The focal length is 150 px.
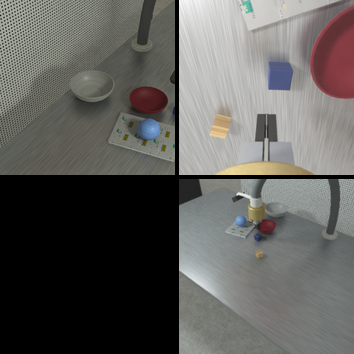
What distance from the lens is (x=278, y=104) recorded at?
0.274 meters

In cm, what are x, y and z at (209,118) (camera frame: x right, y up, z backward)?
(-10.7, -5.8, -28.5)

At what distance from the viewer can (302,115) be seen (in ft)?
0.954

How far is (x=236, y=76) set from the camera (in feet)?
0.792

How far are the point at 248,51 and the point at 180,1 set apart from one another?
101mm

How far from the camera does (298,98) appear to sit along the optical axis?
0.883 feet

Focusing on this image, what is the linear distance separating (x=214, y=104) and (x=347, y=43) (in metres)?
0.234

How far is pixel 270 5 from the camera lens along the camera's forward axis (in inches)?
7.21

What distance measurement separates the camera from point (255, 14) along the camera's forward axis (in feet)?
0.616

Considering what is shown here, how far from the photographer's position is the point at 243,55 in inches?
8.80

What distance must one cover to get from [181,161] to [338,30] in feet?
1.348

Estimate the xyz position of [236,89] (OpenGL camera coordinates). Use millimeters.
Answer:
(-50, -3, -254)

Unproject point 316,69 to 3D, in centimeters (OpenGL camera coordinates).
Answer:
(7.2, 2.6, -22.0)

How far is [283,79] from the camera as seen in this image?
211 mm

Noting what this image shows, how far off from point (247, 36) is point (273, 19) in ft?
0.141

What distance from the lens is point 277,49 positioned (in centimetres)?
22.2
